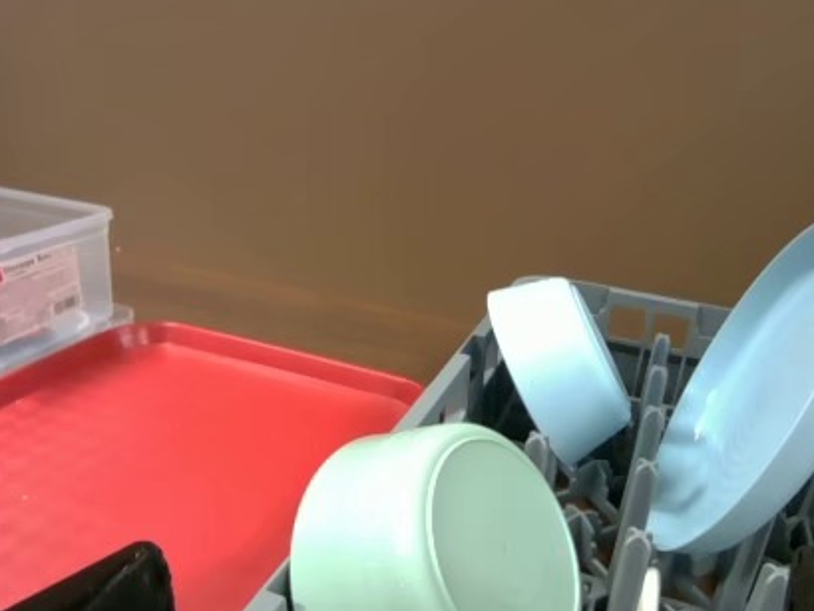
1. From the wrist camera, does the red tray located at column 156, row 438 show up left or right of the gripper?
left
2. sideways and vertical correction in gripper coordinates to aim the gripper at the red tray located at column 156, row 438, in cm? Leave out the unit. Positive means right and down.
-21.8, 16.8
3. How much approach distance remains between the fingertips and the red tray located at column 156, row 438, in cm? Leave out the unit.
29.0
